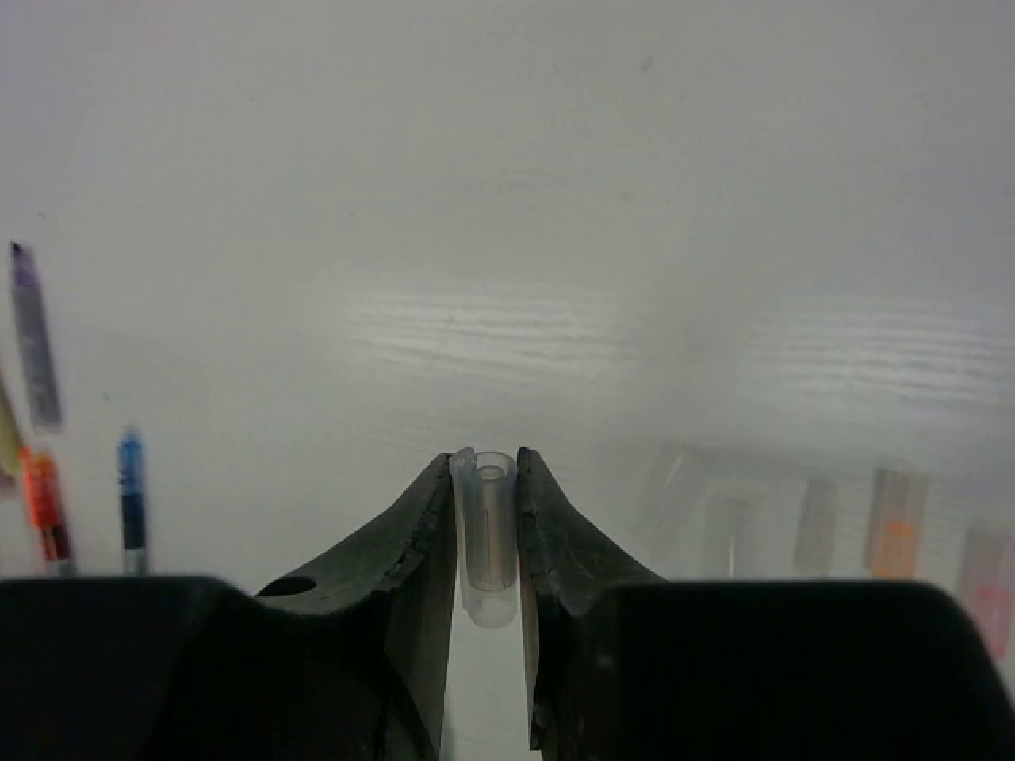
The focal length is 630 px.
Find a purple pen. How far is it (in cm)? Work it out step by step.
Pixel: (26, 292)
Opposite edges: (18, 245), (48, 430)
Size in pixels = √((48 - 18)² + (430 - 245)²) = 187 px
Actual size ≈ 10.2 cm
Distance from the camera = focal length × actual size / size in pixels = 630 × 10.2 / 187 = 34.4 cm
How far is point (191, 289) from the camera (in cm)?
30.3
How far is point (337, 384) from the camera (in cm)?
28.0
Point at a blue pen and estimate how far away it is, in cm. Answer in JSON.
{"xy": [129, 452], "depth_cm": 31.4}
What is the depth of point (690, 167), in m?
0.233
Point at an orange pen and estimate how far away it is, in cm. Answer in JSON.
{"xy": [37, 466], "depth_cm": 33.2}
